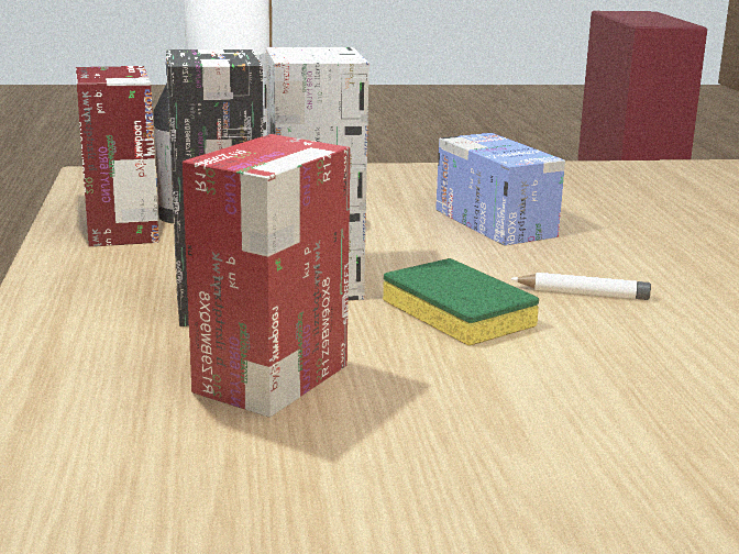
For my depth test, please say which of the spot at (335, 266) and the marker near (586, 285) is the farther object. The marker near (586, 285)
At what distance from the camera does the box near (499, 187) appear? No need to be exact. 1.03 m
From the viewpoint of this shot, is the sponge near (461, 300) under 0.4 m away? No
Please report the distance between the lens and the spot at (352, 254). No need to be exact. 0.88 m
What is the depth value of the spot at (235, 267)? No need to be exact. 0.68 m
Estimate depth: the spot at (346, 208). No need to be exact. 0.73 m
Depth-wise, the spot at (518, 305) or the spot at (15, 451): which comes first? The spot at (15, 451)
